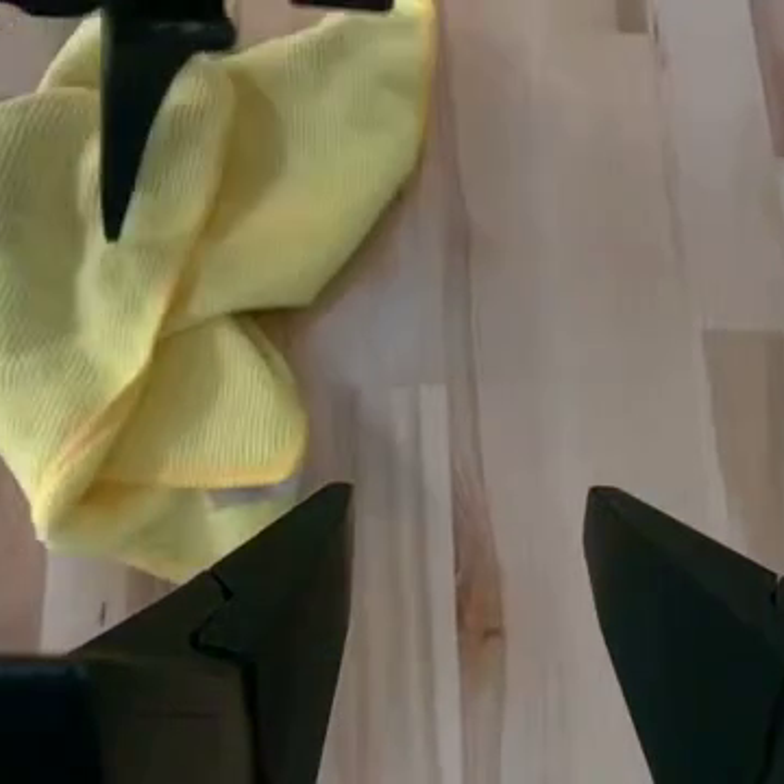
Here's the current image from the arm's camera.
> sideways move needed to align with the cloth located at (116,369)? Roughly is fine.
With respect to the gripper tips, the lateral displacement of the cloth located at (116,369) is 100 millimeters to the left.
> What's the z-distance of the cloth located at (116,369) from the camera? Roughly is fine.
The scene depth at the cloth located at (116,369) is 208 millimeters.
